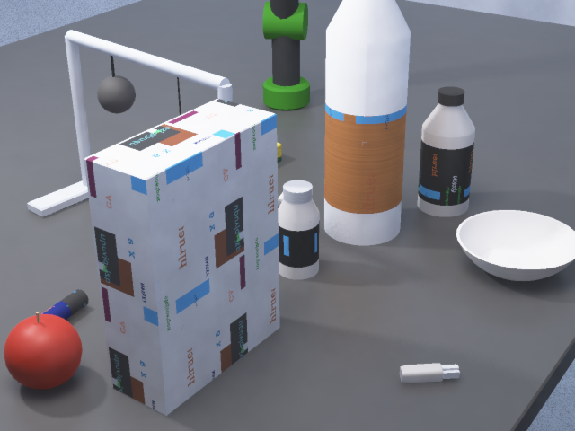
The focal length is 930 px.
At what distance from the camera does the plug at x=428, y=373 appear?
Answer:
820 millimeters.
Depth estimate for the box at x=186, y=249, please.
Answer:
748 millimeters.
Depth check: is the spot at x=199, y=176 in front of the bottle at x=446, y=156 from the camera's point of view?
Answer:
Yes.
